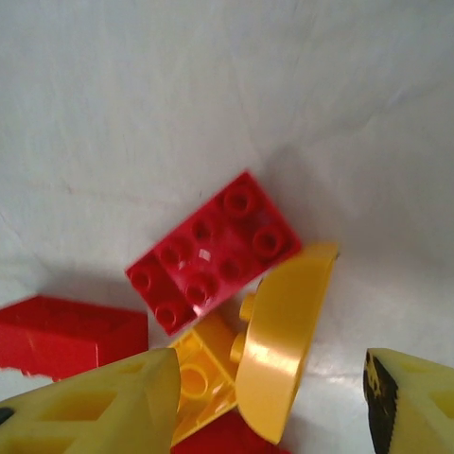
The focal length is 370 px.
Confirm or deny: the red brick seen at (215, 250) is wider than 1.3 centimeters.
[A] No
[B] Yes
[B] Yes
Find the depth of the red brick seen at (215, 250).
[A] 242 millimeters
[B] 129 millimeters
[B] 129 millimeters
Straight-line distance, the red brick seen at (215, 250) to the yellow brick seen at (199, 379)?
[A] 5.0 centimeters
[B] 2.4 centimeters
[A] 5.0 centimeters
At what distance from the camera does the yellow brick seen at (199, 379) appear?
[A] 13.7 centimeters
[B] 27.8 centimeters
[A] 13.7 centimeters
